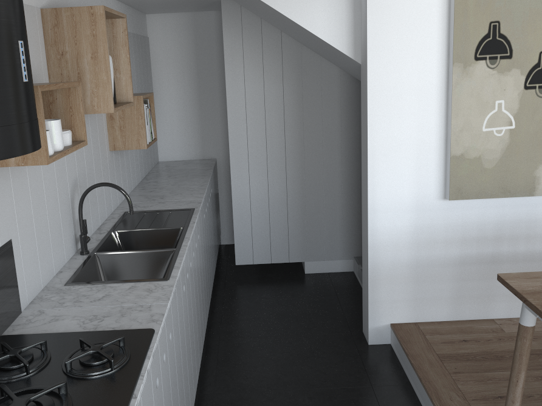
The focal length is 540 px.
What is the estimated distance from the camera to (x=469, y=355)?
10.1 ft

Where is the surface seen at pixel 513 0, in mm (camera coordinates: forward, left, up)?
(2940, -1325, 1108)

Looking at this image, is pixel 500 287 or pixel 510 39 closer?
pixel 510 39

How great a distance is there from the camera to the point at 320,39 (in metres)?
3.19

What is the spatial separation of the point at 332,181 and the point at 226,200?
1.32 meters

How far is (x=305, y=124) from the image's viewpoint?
14.2 feet

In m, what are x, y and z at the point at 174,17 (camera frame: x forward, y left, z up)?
(4.89, 0.91, 1.74)

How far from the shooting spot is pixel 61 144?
74.1 inches

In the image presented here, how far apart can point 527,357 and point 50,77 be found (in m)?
2.38

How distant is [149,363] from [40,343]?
1.23ft

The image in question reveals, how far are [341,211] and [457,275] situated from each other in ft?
4.30

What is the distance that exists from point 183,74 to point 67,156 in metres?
2.60

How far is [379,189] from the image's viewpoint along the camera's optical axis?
324cm

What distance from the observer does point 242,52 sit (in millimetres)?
4164

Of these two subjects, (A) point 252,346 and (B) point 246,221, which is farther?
(B) point 246,221

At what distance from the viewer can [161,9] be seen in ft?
14.9

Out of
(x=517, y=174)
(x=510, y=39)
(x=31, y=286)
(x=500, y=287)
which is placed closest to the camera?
(x=31, y=286)

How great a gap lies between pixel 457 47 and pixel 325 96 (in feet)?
4.67

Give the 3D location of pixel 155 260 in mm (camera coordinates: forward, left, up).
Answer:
(2686, 576, -288)

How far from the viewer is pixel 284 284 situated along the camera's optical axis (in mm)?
4445

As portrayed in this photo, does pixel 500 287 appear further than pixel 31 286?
Yes

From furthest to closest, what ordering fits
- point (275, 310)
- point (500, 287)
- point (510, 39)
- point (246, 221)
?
point (246, 221) → point (275, 310) → point (500, 287) → point (510, 39)

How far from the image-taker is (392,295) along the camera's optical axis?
3421 millimetres
